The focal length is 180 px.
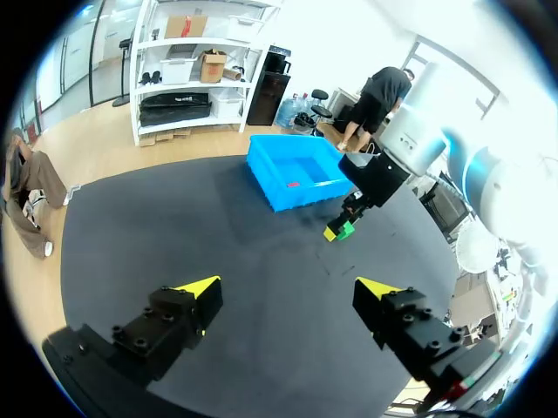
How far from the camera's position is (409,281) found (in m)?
0.369

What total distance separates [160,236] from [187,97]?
5.647ft

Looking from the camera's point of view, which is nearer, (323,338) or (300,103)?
(323,338)

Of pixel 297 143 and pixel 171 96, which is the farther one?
pixel 171 96

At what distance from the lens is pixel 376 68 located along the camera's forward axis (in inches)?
81.96

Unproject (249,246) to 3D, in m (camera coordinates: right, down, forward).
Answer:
(-0.062, 0.054, 0.295)

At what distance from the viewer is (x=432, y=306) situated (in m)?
0.343

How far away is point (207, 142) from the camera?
1492 millimetres

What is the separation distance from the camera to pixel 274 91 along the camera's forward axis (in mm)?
1644

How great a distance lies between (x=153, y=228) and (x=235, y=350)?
0.227 m

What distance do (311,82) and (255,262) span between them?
2.470m

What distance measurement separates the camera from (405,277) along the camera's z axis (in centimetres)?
37.4

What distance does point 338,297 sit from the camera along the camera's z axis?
0.290m

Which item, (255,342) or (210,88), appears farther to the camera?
(210,88)

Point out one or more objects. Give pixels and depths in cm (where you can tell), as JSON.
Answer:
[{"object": "green cube", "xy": [344, 230]}, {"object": "box", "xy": [292, 174], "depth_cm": 43.8}]

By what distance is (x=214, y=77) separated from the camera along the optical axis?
3.568ft

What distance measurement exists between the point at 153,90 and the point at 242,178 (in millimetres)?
1382

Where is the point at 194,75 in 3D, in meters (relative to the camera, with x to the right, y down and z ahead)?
(-0.793, -1.185, 1.092)
